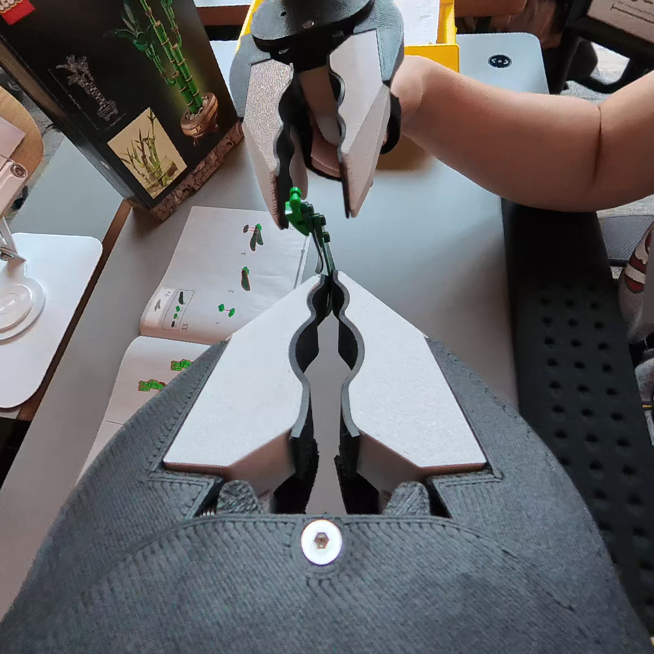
- Depth comparison between the table at (421, 253) and the point at (182, 411): which is farther?
A. the table at (421, 253)
B. the point at (182, 411)
- A
- Measure how far the point at (457, 374) and the open instruction booklet at (216, 266) are from each other.
A. 24.0 cm
B. 39.0 cm
- B
- If you measured straight from the leaf sub-assembly at (307, 227) to the table at (421, 253) with a ruler, what would you get?
A. 7.4 cm
B. 28.4 cm
C. 55.7 cm
D. 14.5 cm
- B
- Judging from the image, how far is the point at (122, 72) from the point at (550, 140)?
A. 42.5 cm
B. 61.7 cm
C. 89.6 cm
- A
- Need to know if the open instruction booklet at (216, 266) is further from the camera than the point at (529, 147).
A. Yes
B. No
- A
- Which of the point at (567, 39) and the point at (457, 374) is at the greater distance from the camera?
A. the point at (567, 39)
B. the point at (457, 374)
- A
- Give me the range from the camera to the point at (122, 72).
A. 111.5 cm
B. 33.0 cm
C. 60.7 cm
D. 204.9 cm
- B
- Which object has the greater depth, the leaf sub-assembly at (307, 227) or the point at (491, 566)?
A. the point at (491, 566)
B. the leaf sub-assembly at (307, 227)
- B
